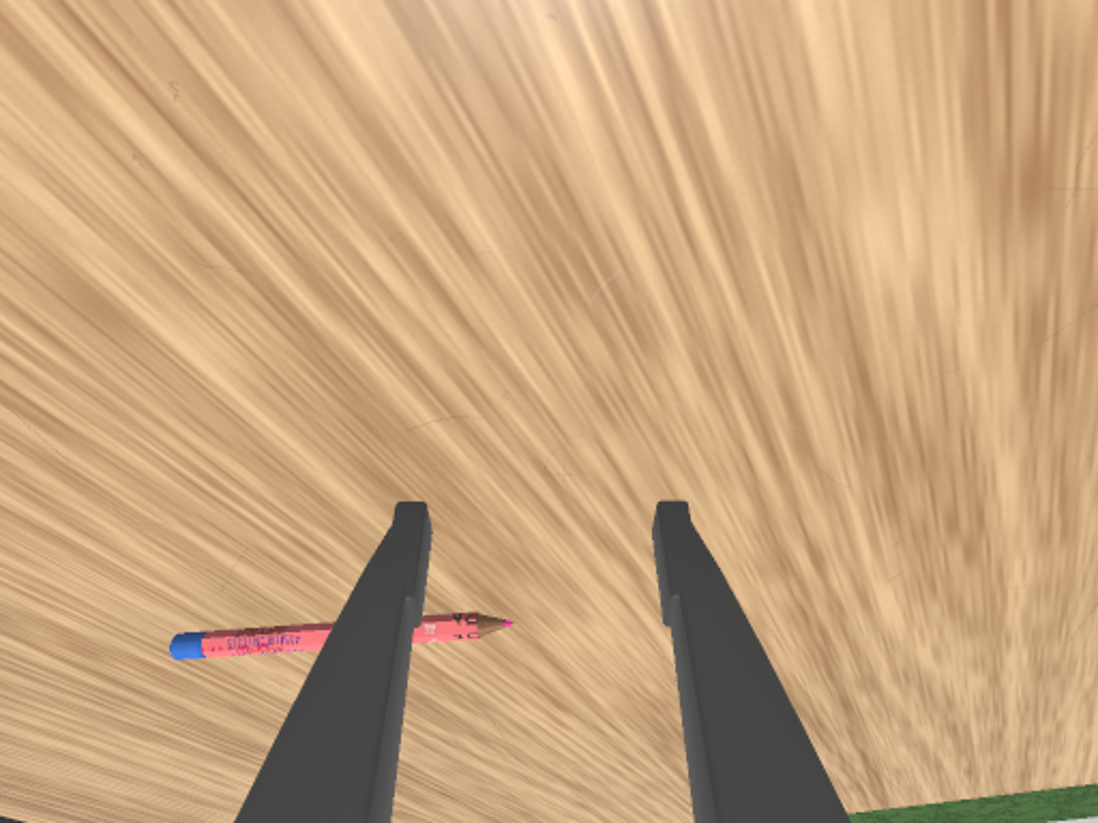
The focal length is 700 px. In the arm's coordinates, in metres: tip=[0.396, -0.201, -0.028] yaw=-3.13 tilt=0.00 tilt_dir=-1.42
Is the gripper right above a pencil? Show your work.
Pencil: pixel (318, 633)
Where the gripper would land: (542, 451)
Offset right in the picture ≈ -0.069 m
Offset up in the picture ≈ -0.079 m
Picture right, in the arm's axes = (cos(yaw), sin(yaw)) = (cos(-3.13), sin(-3.13)) = (-1.000, -0.012)
Picture up, in the arm's axes = (-sin(yaw), cos(yaw)) = (0.012, -1.000)
Move = offset right × picture right + offset up × picture up = -0.069 × (-1.000, -0.012) + (-0.079) × (0.012, -1.000) = (0.068, 0.080) m
Goal = tip + move = (0.396, -0.201) + (0.068, 0.080) = (0.464, -0.121) m
Distance to move = √(0.068² + 0.080²) = 0.105 m
Lined up (within 0.02 m)? 0.105 ≥ 0.02, so no
